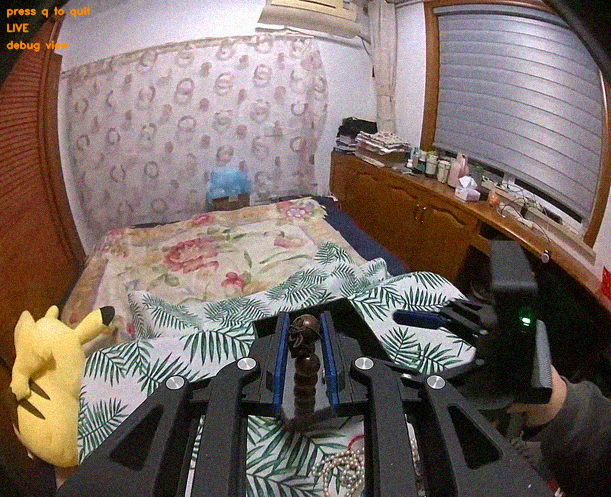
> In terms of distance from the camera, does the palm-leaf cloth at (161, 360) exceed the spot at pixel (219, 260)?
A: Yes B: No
B
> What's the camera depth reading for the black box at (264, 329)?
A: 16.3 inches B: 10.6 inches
B
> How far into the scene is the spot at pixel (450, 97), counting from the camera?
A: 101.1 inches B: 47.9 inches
B
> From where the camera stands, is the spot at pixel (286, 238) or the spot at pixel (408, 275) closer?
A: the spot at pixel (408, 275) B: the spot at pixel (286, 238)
A
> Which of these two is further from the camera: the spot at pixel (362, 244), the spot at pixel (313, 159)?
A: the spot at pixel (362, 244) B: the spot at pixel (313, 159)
B
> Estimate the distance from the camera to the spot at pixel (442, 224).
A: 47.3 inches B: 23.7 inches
A
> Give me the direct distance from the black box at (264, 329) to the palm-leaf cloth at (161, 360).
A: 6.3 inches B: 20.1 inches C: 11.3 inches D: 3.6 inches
A
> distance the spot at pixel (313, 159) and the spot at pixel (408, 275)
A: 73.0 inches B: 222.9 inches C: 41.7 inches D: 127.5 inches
A
